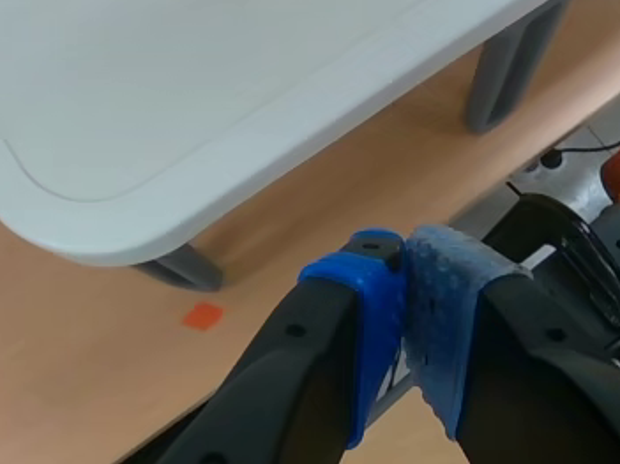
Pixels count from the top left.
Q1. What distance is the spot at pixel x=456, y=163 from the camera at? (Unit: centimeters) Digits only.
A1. 50.9

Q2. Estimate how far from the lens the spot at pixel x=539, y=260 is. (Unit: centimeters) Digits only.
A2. 48.1

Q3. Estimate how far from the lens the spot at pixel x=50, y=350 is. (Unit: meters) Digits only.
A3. 0.507

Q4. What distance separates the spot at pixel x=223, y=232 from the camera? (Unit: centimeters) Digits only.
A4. 51.2

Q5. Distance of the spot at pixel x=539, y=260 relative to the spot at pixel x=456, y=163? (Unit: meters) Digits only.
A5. 0.093

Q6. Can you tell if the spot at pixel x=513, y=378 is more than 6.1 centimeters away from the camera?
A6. Yes

